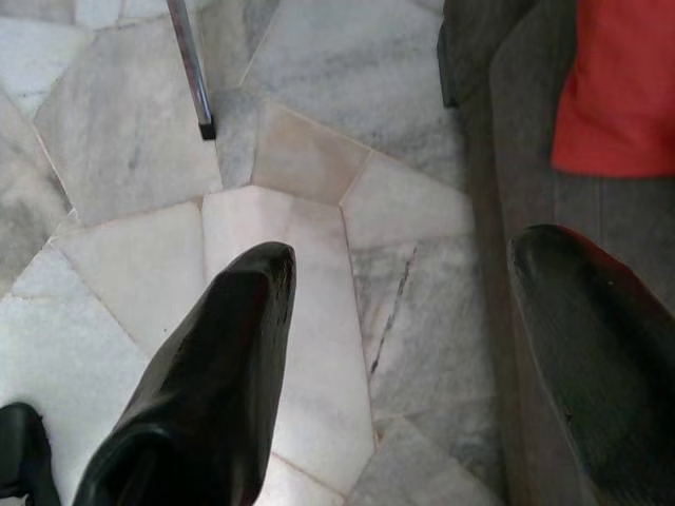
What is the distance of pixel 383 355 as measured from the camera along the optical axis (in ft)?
2.397

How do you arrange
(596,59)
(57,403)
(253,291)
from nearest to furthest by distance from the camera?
(253,291) → (596,59) → (57,403)

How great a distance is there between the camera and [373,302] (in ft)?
2.411

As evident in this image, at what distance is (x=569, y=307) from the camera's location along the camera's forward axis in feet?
0.245

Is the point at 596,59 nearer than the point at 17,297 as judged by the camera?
Yes

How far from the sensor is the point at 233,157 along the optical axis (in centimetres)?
72.1

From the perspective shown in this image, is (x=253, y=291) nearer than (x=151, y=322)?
Yes

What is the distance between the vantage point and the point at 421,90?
0.773 m

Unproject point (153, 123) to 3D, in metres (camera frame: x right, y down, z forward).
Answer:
(-0.308, -0.212, 0.709)

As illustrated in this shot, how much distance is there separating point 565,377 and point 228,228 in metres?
0.675

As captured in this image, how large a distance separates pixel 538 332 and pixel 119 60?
819 millimetres

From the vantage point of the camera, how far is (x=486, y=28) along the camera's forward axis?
0.554m

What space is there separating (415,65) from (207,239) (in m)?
0.482

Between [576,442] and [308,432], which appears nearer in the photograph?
[576,442]

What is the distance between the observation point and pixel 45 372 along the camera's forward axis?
659mm

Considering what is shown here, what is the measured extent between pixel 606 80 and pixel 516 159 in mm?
148

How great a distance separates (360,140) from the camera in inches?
29.58

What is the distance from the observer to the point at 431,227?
75.6 cm

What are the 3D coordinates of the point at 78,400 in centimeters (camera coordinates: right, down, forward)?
(-40.3, 23.0, 66.1)

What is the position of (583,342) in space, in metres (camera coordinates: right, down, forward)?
(0.041, 0.015, 0.071)

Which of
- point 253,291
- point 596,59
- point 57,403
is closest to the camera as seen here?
point 253,291

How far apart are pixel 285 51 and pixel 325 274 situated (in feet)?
1.306

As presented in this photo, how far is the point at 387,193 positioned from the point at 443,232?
0.121 metres
